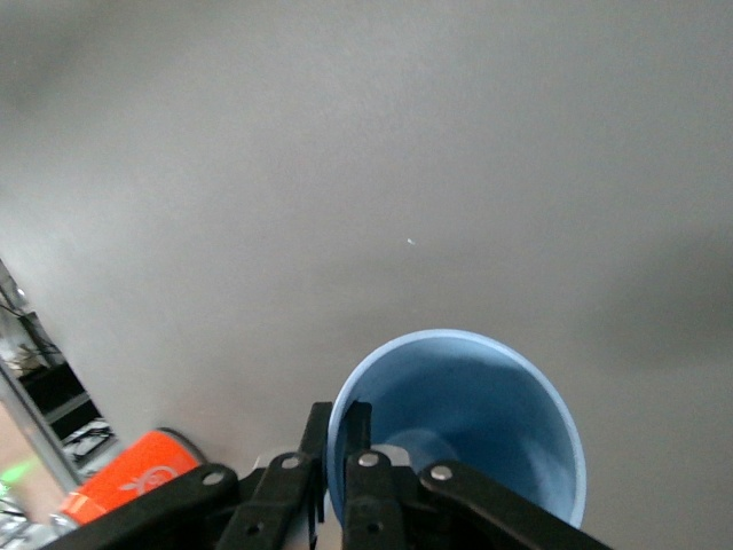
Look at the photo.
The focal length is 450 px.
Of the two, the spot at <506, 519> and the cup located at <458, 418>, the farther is the cup located at <458, 418>.
